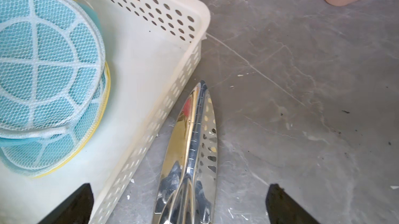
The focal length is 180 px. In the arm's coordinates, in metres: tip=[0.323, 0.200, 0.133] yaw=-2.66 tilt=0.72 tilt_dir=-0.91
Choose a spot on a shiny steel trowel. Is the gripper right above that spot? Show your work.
Shiny steel trowel: at (188, 152)
Going straight down, the gripper lands at: (193, 164)
Error right in the image ~ -0.005 m
Error up in the image ~ 0.012 m
Image right, in the arm's axes = (cos(yaw), sin(yaw)) = (cos(-2.66), sin(-2.66)) = (-0.886, -0.463)
Image up, in the arm's axes = (-sin(yaw), cos(yaw)) = (0.463, -0.886)
Move = error right * image right + error up * image up = -0.005 * (-0.886, -0.463) + 0.012 * (0.463, -0.886) = (0.010, -0.008) m
Target = tip + move = (0.323, 0.200) + (0.010, -0.008) = (0.333, 0.192) m
Length of the move = sqrt(0.010**2 + (-0.008)**2) = 0.013 m
Lined up (within 0.02 m)? 0.013 < 0.02, so yes
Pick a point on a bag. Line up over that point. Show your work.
Bag: at (19, 62)
Going straight down, the gripper lands at: (193, 164)
Error right in the image ~ -0.205 m
Error up in the image ~ 0.109 m
Image right, in the arm's axes = (cos(yaw), sin(yaw)) = (cos(-2.66), sin(-2.66)) = (-0.886, -0.463)
Image up, in the arm's axes = (-sin(yaw), cos(yaw)) = (0.463, -0.886)
Move = error right * image right + error up * image up = -0.205 * (-0.886, -0.463) + 0.109 * (0.463, -0.886) = (0.232, -0.002) m
Target = tip + move = (0.323, 0.200) + (0.232, -0.002) = (0.555, 0.198) m
Length of the move = sqrt(0.232**2 + (-0.002)**2) = 0.232 m
Lined up before the move (within 0.02 m)? 0.232 >= 0.02, so no
